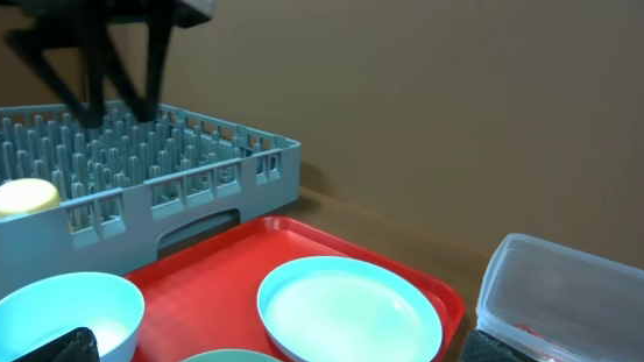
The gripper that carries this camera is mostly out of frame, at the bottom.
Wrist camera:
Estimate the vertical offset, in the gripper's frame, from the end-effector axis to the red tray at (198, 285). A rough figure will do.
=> down: 18 centimeters
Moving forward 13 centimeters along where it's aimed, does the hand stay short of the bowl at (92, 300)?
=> yep
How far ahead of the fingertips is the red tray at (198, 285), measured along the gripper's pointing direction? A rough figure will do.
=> approximately 28 centimeters
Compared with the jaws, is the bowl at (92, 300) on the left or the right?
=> left
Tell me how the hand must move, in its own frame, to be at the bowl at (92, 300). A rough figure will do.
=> left: 17 centimeters, down: 15 centimeters and forward: 21 centimeters
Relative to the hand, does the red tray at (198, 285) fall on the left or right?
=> left
